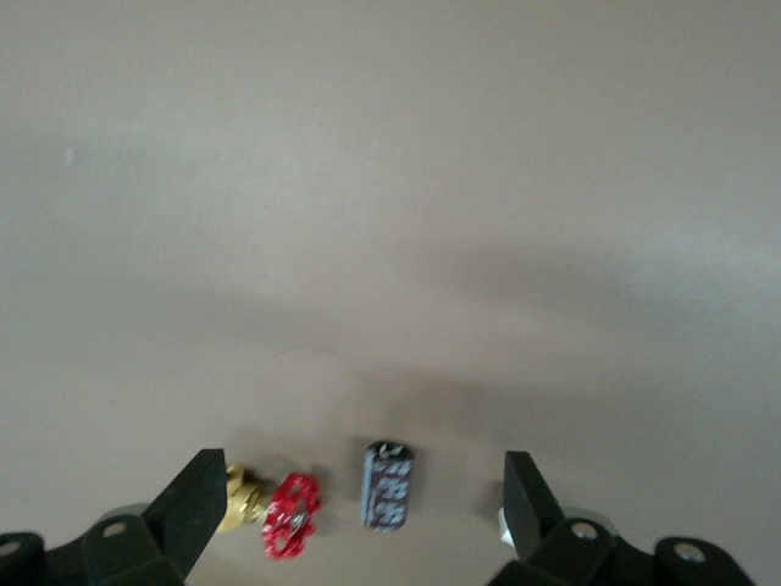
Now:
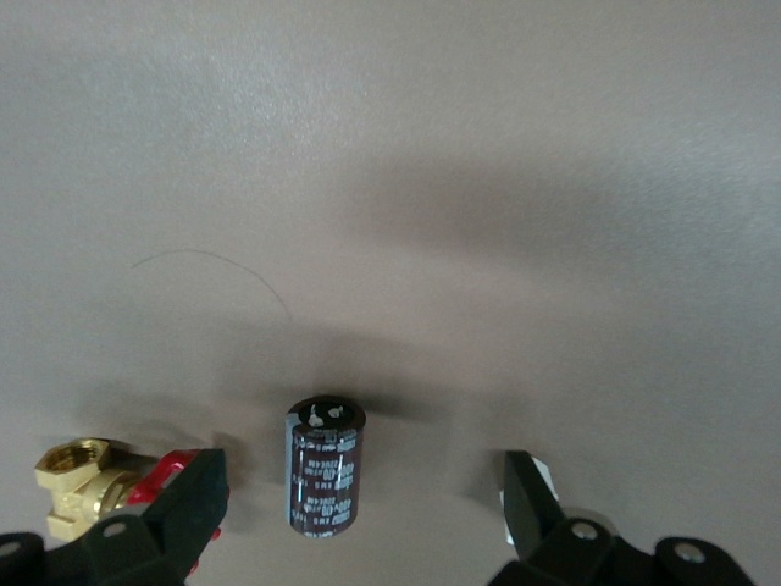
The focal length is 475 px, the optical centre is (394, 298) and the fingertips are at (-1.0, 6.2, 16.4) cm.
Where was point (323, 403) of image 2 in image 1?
[389, 443]
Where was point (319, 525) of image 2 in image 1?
[383, 523]
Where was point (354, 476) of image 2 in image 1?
[407, 491]
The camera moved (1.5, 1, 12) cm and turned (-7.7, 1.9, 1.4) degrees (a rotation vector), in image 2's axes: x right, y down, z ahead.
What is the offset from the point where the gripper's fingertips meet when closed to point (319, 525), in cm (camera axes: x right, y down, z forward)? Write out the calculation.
Same point in image 1: (383, 523)
Lens distortion: small
With the camera's turn undone = (383, 523) rotated by (7.7, -1.9, -1.4) degrees = (373, 450)
Disparity in y = 450 − 525 = -75 px
Pixels from centre = 450 − 298 = 152 px
Depth = (focal length × move down − pixels from centre × move ahead) ÷ disparity = (475 × 1 − 152 × 12) ÷ (-75) = (475 − 1824) ÷ (-75) = -1349 ÷ (-75) = 18.0 cm
Right of the camera = (x − centre x) × depth ÷ focal length = (319 − 394) × 18.0 ÷ 475 = -2.8 cm
Down from the camera = (y − centre y) × depth ÷ focal length = (525 − 298) × 18.0 ÷ 475 = 8.6 cm
Offset = (right, down, depth) − fingertips = (-2.8, 8.6, 18.0) − (-1.0, 6.2, 16.4) = (-1.8, 2.4, 1.6) cm
Would the fingertips close on that exact spot? no
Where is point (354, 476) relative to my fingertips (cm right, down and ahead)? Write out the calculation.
Same point in image 1: (407, 491)
Lens distortion: small
With the camera's turn undone = (407, 491) rotated by (7.7, -1.9, -1.4) degrees = (395, 420)
Disparity in y = 420 − 476 = -56 px
Pixels from centre = 420 − 298 = 122 px
Depth = (focal length × move down − pixels from centre × move ahead) ÷ disparity = (475 × 1 − 122 × 12) ÷ (-56) = (475 − 1464) ÷ (-56) = -989 ÷ (-56) = 17.7 cm
Right of the camera = (x − centre x) × depth ÷ focal length = (354 − 394) × 17.7 ÷ 475 = -1.5 cm
Down from the camera = (y − centre y) × depth ÷ focal length = (476 − 298) × 17.7 ÷ 475 = 6.6 cm
Offset = (right, down, depth) − fingertips = (-1.5, 6.6, 17.7) − (-1.0, 6.2, 16.4) = (-0.5, 0.4, 1.3) cm
Would the fingertips close on that exact spot? maybe
